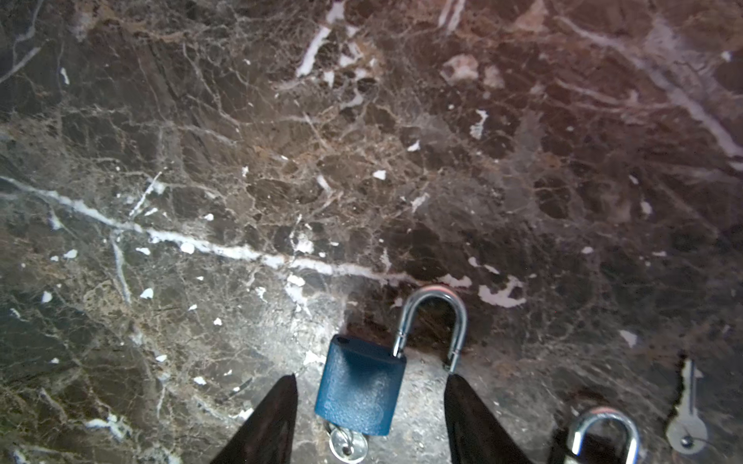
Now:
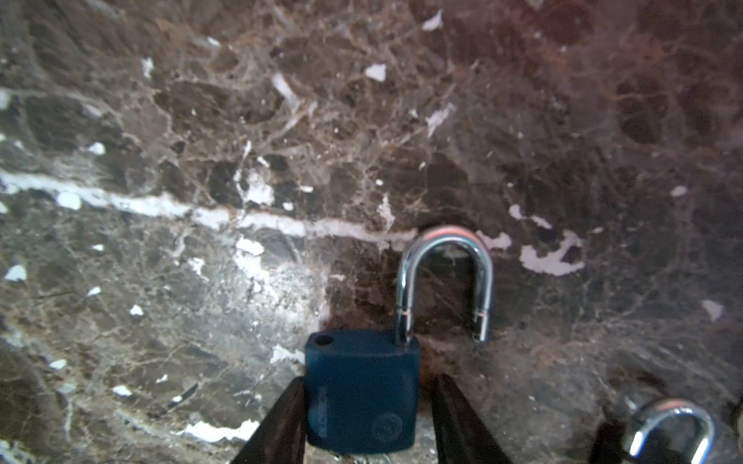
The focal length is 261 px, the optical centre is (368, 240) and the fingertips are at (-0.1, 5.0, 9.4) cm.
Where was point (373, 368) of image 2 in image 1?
[374, 366]
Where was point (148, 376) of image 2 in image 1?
[219, 370]
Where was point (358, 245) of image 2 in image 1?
[367, 281]
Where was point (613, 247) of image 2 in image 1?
[545, 288]
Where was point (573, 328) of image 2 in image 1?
[523, 347]
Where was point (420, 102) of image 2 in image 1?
[406, 192]
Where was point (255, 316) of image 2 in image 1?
[295, 329]
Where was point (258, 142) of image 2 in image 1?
[306, 214]
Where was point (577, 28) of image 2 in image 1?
[504, 149]
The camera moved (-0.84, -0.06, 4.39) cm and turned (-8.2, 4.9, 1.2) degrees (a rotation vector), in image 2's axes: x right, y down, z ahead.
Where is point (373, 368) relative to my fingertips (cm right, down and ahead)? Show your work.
Same point in image 1: (374, 366)
Lens distortion: small
Without the rotation = (374, 366) rotated by (8.2, -4.9, -1.2) degrees = (354, 323)
Disparity in y = 323 - 368 = -45 px
Pixels from centre = 323 - 240 = 83 px
Depth = (focal length * move down - pixels from centre * move ahead) / disparity = (261 * (-0.06) - 83 * 4.39) / (-45) = (-15.66 - 364.37) / (-45) = -380.03 / (-45) = 8.4 cm
Right of the camera ~ 0.2 cm
Down from the camera ~ 3.9 cm
From the fingertips = (right, down, depth) - fingertips = (0.2, 3.9, 8.4) - (-0.1, 5.0, 9.4) = (0.3, -1.1, -1.0) cm
Between the fingers? maybe
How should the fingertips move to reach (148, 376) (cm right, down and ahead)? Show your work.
Same point in image 1: (219, 370)
Lens distortion: small
Without the rotation = (219, 370) rotated by (8.2, -4.9, -1.2) degrees = (201, 335)
Disparity in x = 201 - 148 = 53 px
Pixels from centre = 201 - 368 = -167 px
Depth = (focal length * move right - pixels from centre * move ahead) / disparity = (261 * (-0.84) - (-167) * 4.39) / 53 = (-219.24 - (-733.13)) / 53 = 513.89 / 53 = 9.7 cm
Right of the camera ~ -8.2 cm
Down from the camera ~ 4.8 cm
From the fingertips = (right, down, depth) - fingertips = (-8.2, 4.8, 9.7) - (-0.1, 5.0, 9.4) = (-8.1, -0.2, 0.3) cm
Between the fingers? no
